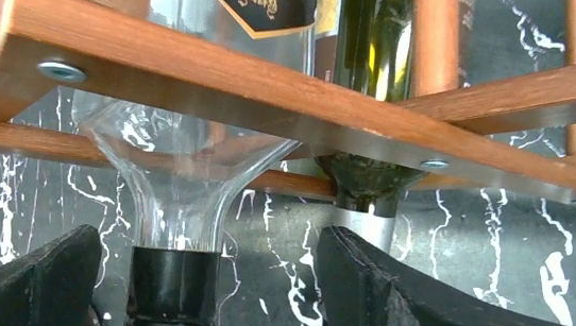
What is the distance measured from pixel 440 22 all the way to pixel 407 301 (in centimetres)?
9.0

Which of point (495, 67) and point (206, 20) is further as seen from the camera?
point (495, 67)

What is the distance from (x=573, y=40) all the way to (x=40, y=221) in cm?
31.5

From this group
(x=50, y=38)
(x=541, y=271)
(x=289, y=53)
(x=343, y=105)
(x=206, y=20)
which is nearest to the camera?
(x=50, y=38)

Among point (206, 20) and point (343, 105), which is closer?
point (343, 105)

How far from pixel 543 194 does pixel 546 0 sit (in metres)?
0.180

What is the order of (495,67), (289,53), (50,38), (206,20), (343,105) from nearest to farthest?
(50,38), (343,105), (206,20), (289,53), (495,67)

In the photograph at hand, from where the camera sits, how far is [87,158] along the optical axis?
163 millimetres

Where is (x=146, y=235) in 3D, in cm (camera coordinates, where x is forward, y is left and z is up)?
(13.1, 4.2, -2.1)

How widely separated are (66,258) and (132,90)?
5.5 cm

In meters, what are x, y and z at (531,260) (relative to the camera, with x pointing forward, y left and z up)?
(0.282, -0.140, -0.057)

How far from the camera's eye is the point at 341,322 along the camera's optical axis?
12.0 centimetres

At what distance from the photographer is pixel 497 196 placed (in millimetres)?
289

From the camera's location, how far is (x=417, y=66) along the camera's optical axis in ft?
0.468

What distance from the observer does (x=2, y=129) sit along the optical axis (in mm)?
144

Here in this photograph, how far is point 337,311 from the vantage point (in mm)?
125

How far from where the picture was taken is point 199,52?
3.17 inches

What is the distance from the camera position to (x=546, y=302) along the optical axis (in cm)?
27.7

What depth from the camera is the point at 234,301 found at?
0.283 meters

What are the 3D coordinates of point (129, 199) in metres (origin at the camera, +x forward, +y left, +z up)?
(0.297, 0.106, -0.024)

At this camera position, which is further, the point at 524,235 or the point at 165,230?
the point at 524,235

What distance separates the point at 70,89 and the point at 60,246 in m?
0.234

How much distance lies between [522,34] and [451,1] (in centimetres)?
19.0
